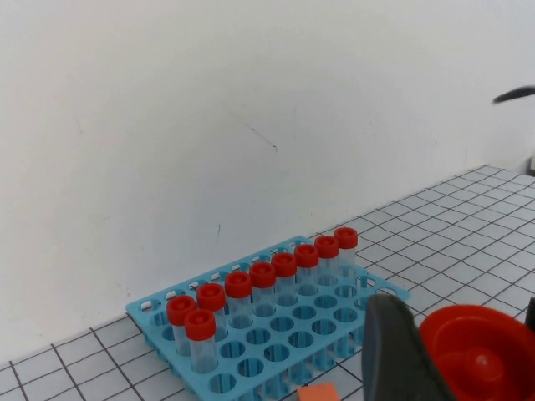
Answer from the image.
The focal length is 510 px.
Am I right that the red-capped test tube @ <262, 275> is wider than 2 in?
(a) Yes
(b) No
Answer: (b) No
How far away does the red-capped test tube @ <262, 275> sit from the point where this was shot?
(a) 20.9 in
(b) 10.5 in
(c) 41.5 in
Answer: (a) 20.9 in
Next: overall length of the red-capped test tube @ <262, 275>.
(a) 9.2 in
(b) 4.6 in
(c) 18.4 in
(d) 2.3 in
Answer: (d) 2.3 in
